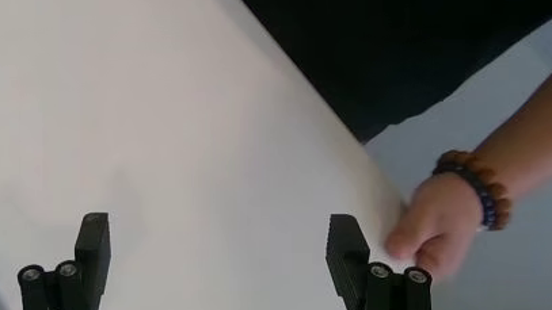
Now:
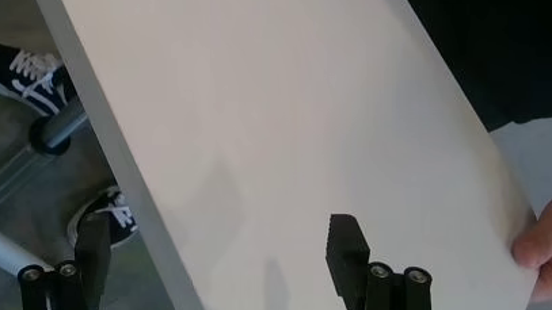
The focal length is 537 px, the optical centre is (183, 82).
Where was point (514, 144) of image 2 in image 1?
[413, 144]
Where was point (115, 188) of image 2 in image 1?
hidden
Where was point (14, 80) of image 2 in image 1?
out of view
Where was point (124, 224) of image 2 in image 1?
hidden
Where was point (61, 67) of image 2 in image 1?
out of view
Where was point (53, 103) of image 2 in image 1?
out of view
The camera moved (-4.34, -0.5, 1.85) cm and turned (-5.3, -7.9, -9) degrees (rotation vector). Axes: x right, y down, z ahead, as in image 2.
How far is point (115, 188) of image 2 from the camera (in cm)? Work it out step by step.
Same point in image 1: hidden, so can't triangulate
Estimated depth ≈ 108.4 cm
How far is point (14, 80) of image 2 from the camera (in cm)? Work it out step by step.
Same point in image 1: out of view, so can't triangulate
Estimated depth ≈ 106.3 cm
